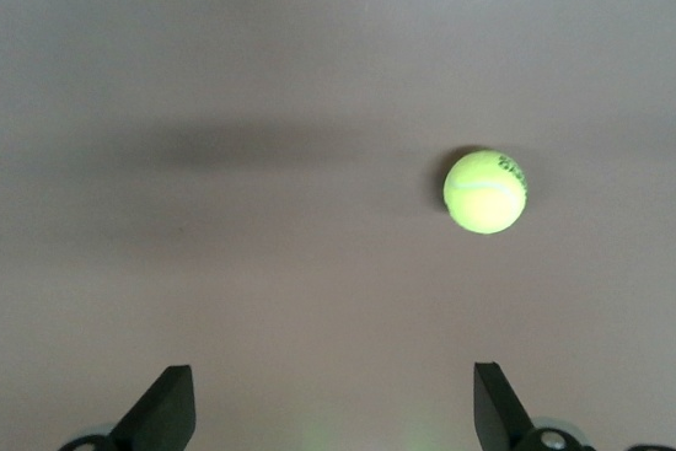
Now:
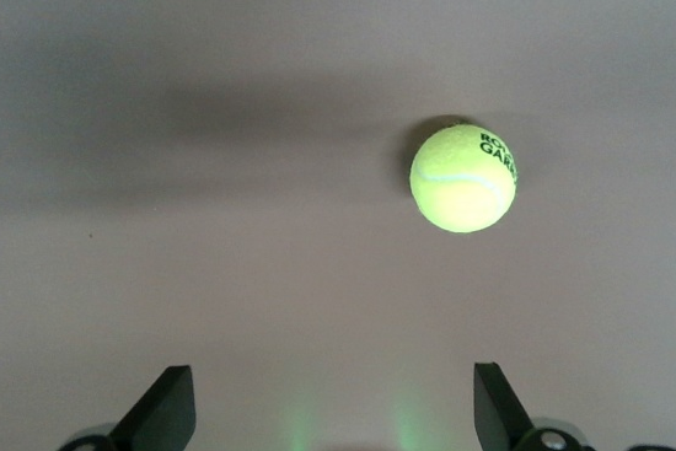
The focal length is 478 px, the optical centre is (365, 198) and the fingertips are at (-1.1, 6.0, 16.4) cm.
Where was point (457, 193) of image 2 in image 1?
[481, 197]
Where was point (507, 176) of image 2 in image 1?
[519, 187]
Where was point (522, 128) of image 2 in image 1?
[529, 159]
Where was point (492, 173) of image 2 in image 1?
[508, 183]
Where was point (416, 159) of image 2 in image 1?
[449, 174]
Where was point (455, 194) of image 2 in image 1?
[479, 198]
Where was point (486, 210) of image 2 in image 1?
[503, 213]
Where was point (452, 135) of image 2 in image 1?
[478, 156]
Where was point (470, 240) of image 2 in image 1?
[483, 250]
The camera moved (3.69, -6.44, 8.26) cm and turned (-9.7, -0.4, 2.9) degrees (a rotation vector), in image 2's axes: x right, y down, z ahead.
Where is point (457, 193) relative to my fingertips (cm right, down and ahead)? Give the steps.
In image 1: (481, 197)
Lens distortion: small
Without the rotation = (481, 197) rotated by (9.7, 0.4, -2.9) degrees = (484, 109)
Parallax in y = 109 - 193 = -84 px
Pixels from centre = 109 - 198 = -89 px
Depth = (focal length · move down - pixels from centre · move ahead) / parallax = (478 · (-6.44) - (-89) · 8.26) / (-84) = (-3078.32 - (-735.14)) / (-84) = -2343.18 / (-84) = 27.9 cm
Right of the camera = (x - centre x) · depth / focal length = (457 - 365) · 27.9 / 478 = 5.4 cm
Down from the camera = (y - centre y) · depth / focal length = (193 - 198) · 27.9 / 478 = -0.3 cm
Offset = (right, down, depth) - fingertips = (5.4, -0.3, 27.9) - (-1.1, 6.0, 16.4) = (6.5, -6.3, 11.5) cm
Would closing now pinch that exact spot? no
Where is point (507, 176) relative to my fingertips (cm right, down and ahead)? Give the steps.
In image 1: (519, 187)
Lens distortion: small
Without the rotation = (519, 187) rotated by (9.7, 0.4, -2.9) degrees = (523, 97)
Parallax in y = 97 - 176 = -79 px
Pixels from centre = 97 - 198 = -101 px
Depth = (focal length · move down - pixels from centre · move ahead) / parallax = (478 · (-6.44) - (-101) · 8.26) / (-79) = (-3078.32 - (-834.26)) / (-79) = -2244.06 / (-79) = 28.4 cm
Right of the camera = (x - centre x) · depth / focal length = (507 - 365) · 28.4 / 478 = 8.4 cm
Down from the camera = (y - centre y) · depth / focal length = (176 - 198) · 28.4 / 478 = -1.3 cm
Offset = (right, down, depth) - fingertips = (8.4, -1.3, 28.4) - (-1.1, 6.0, 16.4) = (9.5, -7.3, 12.0) cm
Would closing now pinch that exact spot? no
